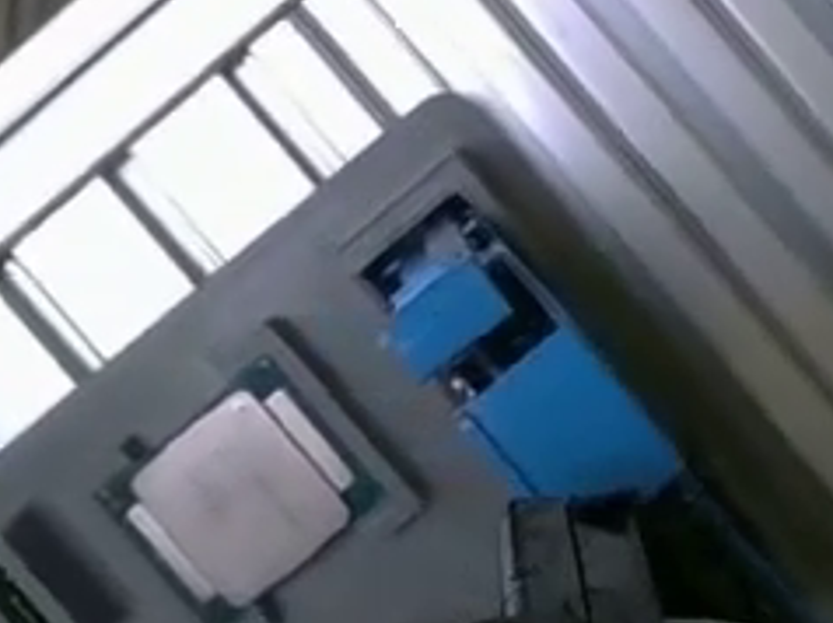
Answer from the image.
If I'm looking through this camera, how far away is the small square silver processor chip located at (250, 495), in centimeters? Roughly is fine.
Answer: 33 cm, roughly.
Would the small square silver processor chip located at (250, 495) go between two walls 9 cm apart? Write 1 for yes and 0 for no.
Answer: 1
